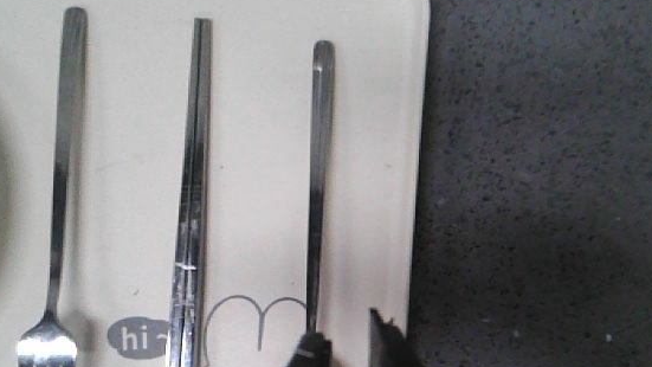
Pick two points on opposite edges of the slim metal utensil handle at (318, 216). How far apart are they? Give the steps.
Physical span ≈ 12.8 cm
Endpoints: (315, 329), (324, 41)
Apparent span = sqrt((324 - 315)^2 + (329 - 41)^2) = 288 px
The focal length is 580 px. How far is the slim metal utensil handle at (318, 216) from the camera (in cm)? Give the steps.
Distance = focal length * physical span / apparent span = 580 * 12.8 / 288 = 25.8 cm
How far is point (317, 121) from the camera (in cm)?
26.0
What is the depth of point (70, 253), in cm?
25.9
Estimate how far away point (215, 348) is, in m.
0.255
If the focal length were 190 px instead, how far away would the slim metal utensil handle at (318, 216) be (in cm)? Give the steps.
Distance = focal length * physical span / apparent span = 190 * 12.8 / 288 = 8.4 cm
